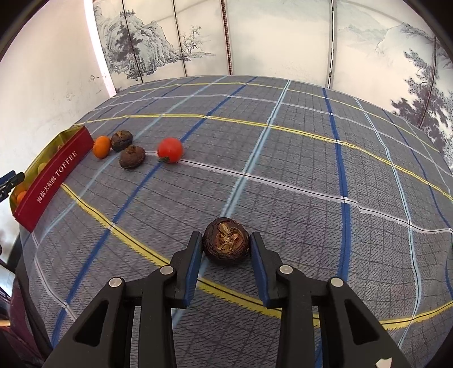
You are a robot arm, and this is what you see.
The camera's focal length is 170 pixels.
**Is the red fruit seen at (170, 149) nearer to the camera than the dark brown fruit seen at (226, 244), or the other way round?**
Closer: the dark brown fruit

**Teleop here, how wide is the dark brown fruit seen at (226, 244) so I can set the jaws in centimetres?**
It measures about 2.8 centimeters.

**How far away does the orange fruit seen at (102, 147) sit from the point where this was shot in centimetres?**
Roughly 21.9 centimeters from the viewpoint.

